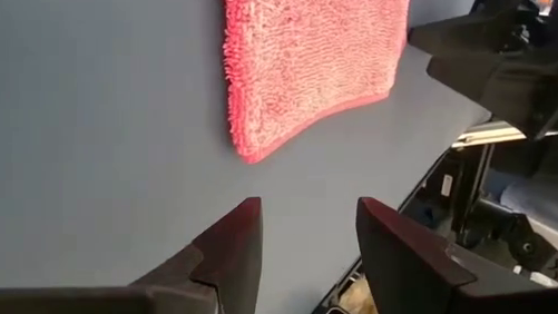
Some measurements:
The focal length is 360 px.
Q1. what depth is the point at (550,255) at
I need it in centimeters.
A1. Around 59.0 cm.

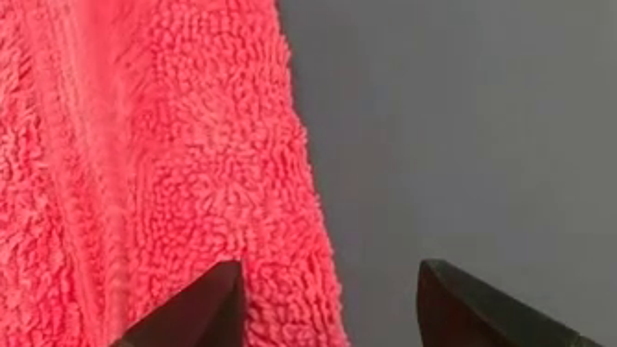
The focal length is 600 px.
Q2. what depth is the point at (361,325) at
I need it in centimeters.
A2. Around 13.3 cm.

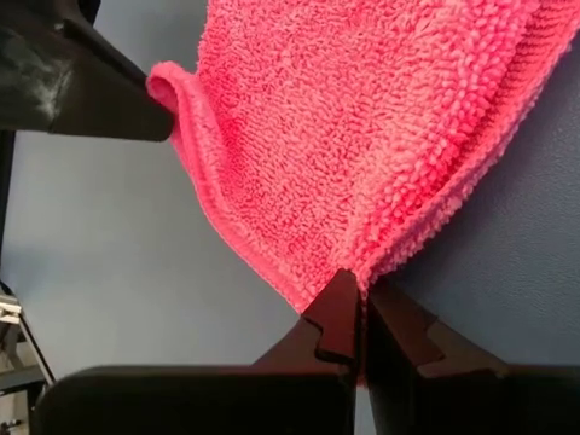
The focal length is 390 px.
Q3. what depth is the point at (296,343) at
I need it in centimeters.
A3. Around 6.5 cm.

